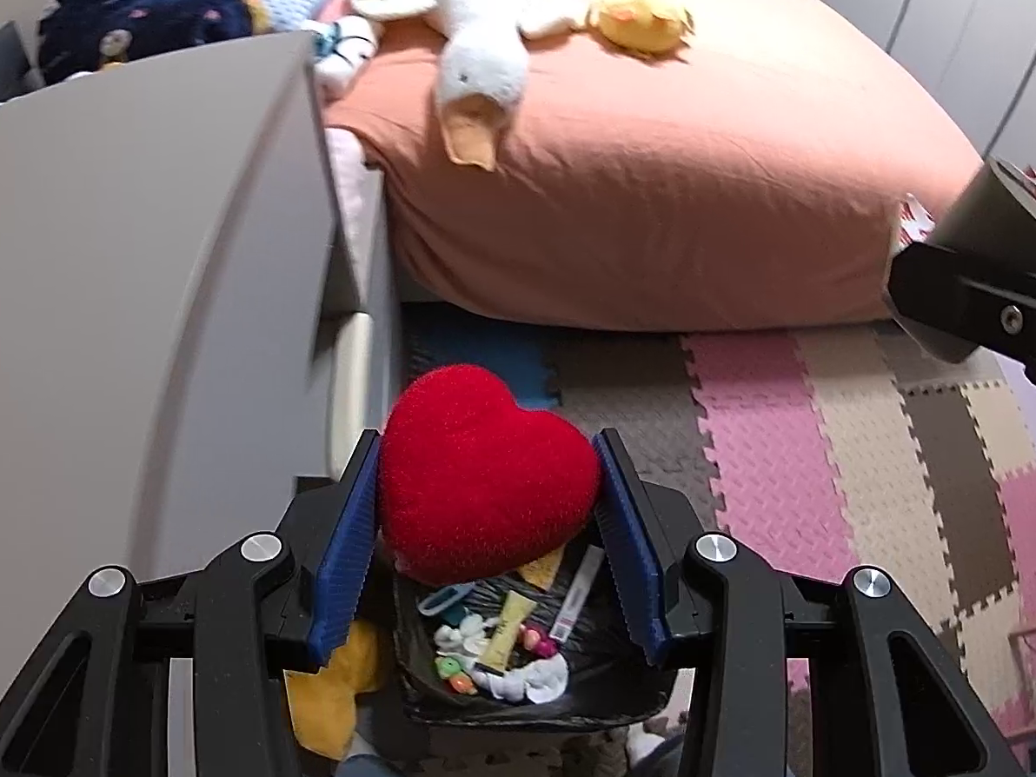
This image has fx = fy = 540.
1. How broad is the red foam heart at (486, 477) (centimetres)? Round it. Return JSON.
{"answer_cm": 4}
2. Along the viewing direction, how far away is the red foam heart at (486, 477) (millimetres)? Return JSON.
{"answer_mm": 99}
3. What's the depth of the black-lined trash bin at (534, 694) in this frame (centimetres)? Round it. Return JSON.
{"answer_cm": 65}
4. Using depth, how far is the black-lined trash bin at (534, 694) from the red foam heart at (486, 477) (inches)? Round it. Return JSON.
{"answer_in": 30}
